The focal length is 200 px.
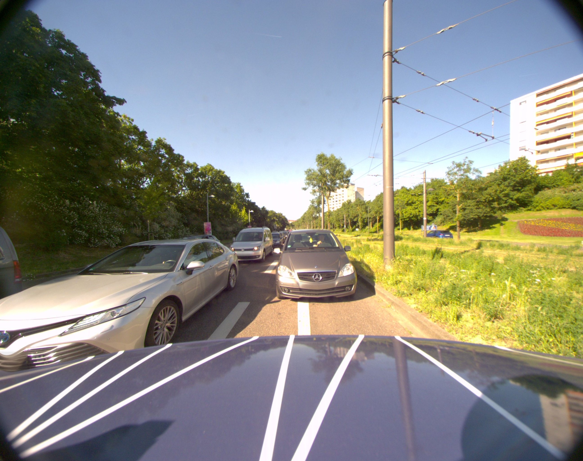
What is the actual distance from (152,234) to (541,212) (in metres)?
55.9

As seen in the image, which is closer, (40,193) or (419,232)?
(40,193)

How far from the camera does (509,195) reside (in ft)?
115

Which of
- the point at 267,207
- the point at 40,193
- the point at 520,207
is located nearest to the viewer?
the point at 40,193

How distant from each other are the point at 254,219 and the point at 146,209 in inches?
1715

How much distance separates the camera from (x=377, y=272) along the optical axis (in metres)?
6.38

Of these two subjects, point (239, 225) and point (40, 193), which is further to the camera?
point (239, 225)

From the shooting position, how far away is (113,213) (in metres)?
16.8

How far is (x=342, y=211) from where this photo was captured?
59859mm

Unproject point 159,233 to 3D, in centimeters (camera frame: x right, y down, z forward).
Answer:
(-1269, 11, 1952)

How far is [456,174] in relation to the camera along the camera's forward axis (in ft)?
63.3

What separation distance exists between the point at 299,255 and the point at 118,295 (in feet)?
11.0

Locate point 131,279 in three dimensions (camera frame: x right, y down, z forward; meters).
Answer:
(-2.70, 0.78, 3.42)

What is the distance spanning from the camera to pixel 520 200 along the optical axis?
3488cm

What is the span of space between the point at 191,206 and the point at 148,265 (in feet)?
84.6

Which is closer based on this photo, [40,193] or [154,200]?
[40,193]

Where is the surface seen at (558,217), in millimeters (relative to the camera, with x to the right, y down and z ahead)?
(40019, -2294, 30806)

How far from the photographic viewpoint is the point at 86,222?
48.2ft

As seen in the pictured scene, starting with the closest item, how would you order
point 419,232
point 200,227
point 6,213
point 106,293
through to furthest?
point 106,293 < point 6,213 < point 200,227 < point 419,232

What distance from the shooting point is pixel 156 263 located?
4416mm

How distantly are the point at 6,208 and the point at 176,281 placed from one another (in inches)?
616

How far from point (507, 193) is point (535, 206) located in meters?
4.87

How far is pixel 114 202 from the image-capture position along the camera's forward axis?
1850cm
